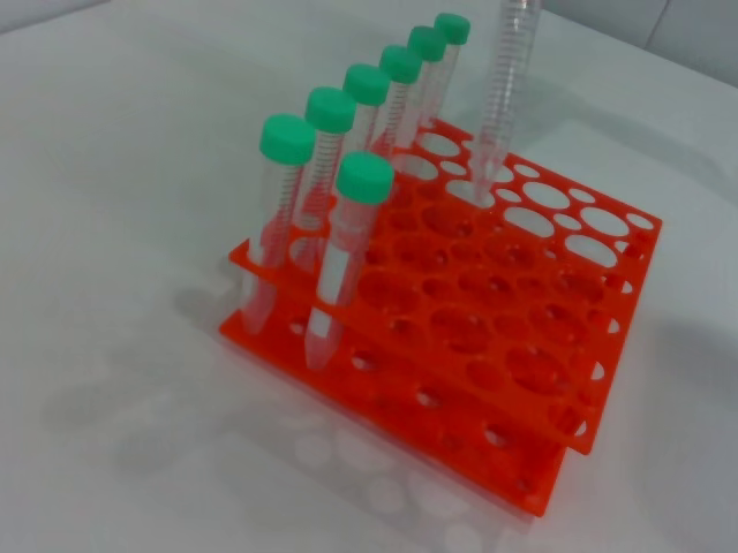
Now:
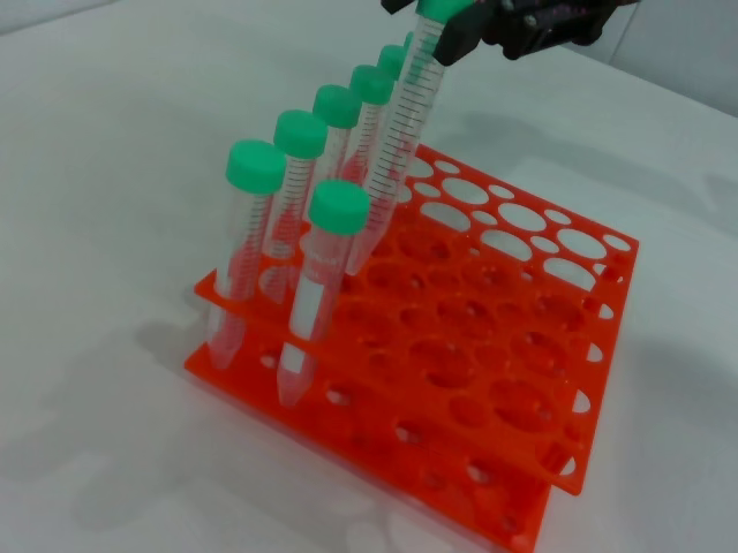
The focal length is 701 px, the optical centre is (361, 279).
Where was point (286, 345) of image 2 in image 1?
[314, 310]
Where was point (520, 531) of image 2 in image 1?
[534, 491]
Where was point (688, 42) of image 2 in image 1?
[723, 24]
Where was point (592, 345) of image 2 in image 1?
[610, 318]
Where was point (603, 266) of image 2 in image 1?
[625, 244]
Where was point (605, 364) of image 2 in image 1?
[622, 335]
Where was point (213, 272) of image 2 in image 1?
[247, 241]
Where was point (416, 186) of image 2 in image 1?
[443, 164]
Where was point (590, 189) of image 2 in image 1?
[617, 170]
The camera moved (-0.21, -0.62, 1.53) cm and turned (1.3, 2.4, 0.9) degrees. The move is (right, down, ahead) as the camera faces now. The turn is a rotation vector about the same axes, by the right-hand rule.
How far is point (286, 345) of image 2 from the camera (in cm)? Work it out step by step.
Same point in image 1: (314, 310)
Lens distortion: small
Without the rotation = (314, 310) rotated by (-1.3, -2.4, -0.9) degrees = (285, 327)
Parallax in y = 327 - 345 = -18 px
Pixels from centre = 327 - 279 = 48 px
Depth = (focal length * move down - pixels from centre * move ahead) / parallax = (701 * (-0.62) - 48 * 1.53) / (-18) = (-434.62 - 73.44) / (-18) = -508.06 / (-18) = 28.2 cm
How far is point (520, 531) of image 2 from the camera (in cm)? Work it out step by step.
Same point in image 1: (534, 491)
Lens distortion: small
Without the rotation = (534, 491) rotated by (-1.3, -2.4, -0.9) degrees = (508, 504)
Parallax in y = 504 - 531 = -27 px
Pixels from centre = 504 - 279 = 225 px
Depth = (focal length * move down - pixels from centre * move ahead) / parallax = (701 * (-0.62) - 225 * 1.53) / (-27) = (-434.62 - 344.25) / (-27) = -778.87 / (-27) = 28.8 cm
